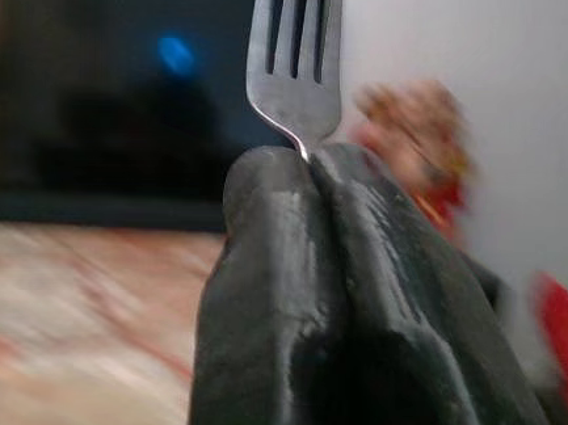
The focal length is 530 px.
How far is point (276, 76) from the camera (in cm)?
11.8
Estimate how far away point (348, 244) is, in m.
0.066
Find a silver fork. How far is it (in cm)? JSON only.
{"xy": [301, 106], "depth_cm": 11.5}
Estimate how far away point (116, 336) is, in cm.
51.6
